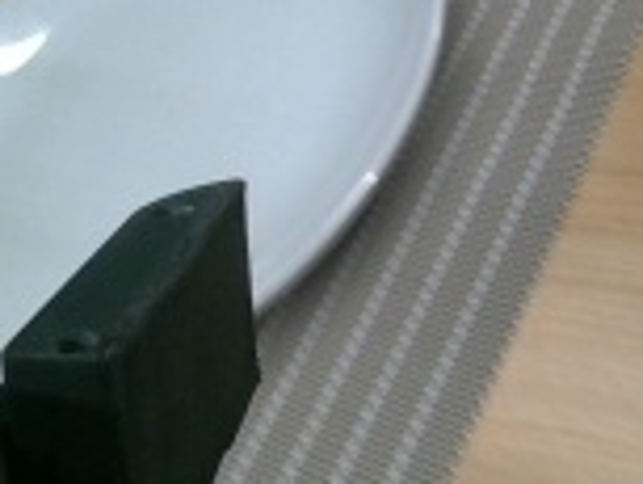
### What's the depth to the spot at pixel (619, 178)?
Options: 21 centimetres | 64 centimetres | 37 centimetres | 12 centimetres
21 centimetres

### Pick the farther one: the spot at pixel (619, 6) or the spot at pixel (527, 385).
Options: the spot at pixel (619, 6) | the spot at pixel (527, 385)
the spot at pixel (619, 6)

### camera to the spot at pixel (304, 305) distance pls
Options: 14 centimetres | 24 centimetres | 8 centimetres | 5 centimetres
24 centimetres

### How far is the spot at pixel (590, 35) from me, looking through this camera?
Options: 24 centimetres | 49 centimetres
24 centimetres

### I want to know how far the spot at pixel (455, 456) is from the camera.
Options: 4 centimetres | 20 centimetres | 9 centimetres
20 centimetres

